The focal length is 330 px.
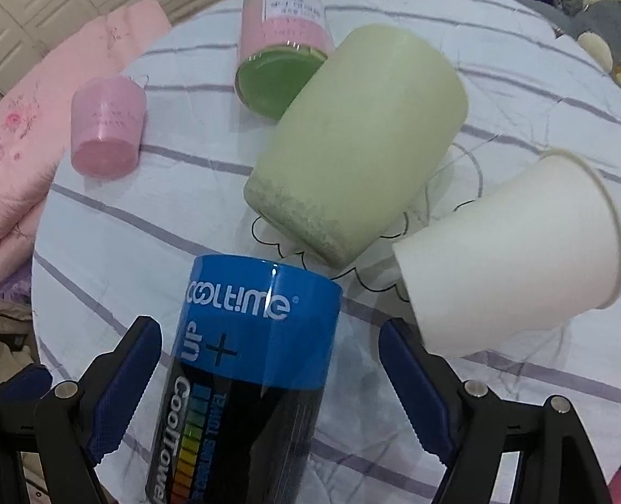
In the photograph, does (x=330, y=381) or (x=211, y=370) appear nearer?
(x=211, y=370)

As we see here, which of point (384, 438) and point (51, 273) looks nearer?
point (384, 438)

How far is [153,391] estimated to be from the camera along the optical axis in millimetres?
162

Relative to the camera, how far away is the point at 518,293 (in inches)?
3.84

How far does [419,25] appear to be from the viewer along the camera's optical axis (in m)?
0.223

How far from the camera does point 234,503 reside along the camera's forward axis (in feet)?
0.282

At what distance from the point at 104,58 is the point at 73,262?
0.859 metres

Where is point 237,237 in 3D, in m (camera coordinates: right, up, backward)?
(-0.042, 0.008, -0.190)

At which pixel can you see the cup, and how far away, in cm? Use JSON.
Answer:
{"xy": [251, 383], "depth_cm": 9.8}

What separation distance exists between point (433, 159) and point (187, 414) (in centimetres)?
14.1

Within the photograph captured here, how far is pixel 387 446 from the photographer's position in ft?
0.429

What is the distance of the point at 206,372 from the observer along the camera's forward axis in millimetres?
99

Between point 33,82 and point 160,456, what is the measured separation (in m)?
1.383

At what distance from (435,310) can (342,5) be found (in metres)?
0.292

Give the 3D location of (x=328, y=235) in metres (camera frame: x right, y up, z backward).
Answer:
(0.007, 0.006, -0.127)

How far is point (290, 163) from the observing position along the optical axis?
12.7 cm

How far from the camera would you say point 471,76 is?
0.635 ft

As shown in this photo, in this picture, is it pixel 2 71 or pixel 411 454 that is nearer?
pixel 411 454
